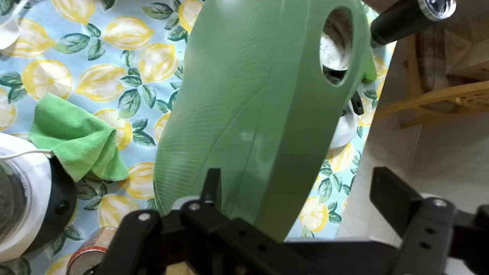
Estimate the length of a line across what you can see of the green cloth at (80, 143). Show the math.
Physical size ≈ 9.8 cm
Edges: (65, 170), (96, 116)
Size in the image = √((96 - 65)² + (170 - 116)²) = 62 px
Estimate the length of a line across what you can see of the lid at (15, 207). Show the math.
Physical size ≈ 9.3 cm
Edges: (15, 164), (15, 231)
Size in the image = 231 - 164 = 67 px
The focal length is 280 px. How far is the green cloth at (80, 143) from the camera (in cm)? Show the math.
Distance from the camera = focal length · physical size / size in the image = 280 · 9.8 / 62 = 44.3 cm
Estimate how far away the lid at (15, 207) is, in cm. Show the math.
Distance from the camera = focal length · physical size / size in the image = 280 · 9.3 / 67 = 38.9 cm
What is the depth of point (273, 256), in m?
0.078
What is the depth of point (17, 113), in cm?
44.8
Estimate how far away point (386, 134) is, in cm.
162.2
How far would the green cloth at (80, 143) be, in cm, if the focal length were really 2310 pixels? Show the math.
Distance from the camera = focal length · physical size / size in the image = 2310 · 9.8 / 62 = 365.1 cm
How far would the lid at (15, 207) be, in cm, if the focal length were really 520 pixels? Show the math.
Distance from the camera = focal length · physical size / size in the image = 520 · 9.3 / 67 = 72.2 cm
